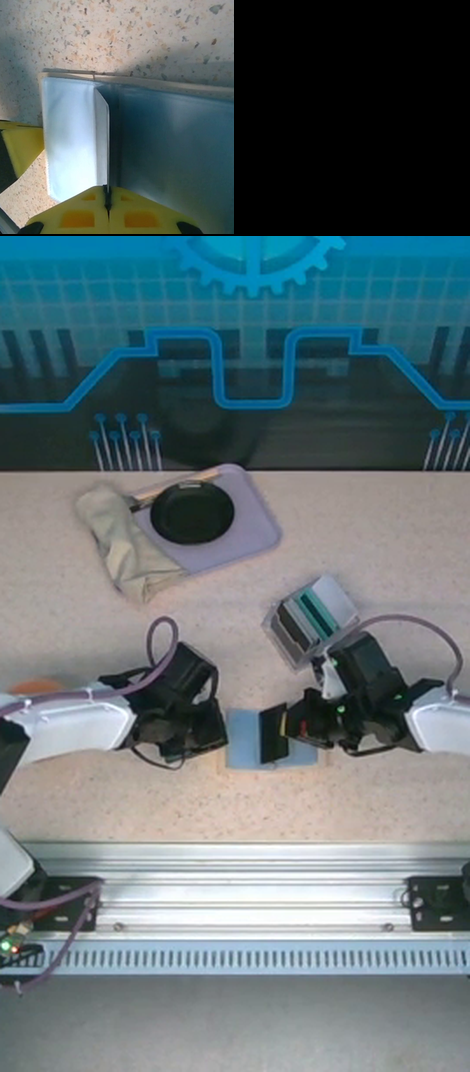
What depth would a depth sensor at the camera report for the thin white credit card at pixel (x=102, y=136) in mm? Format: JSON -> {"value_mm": 129}
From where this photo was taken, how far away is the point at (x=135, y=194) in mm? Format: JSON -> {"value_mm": 81}
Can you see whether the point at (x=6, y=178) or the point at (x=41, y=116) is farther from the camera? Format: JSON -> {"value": "point at (x=41, y=116)"}
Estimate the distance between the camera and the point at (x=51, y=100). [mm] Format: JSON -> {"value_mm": 157}
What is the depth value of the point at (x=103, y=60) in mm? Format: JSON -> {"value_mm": 122}
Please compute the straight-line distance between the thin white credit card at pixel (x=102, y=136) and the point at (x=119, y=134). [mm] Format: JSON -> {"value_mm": 13}
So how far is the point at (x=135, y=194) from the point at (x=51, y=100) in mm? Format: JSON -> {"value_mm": 103}
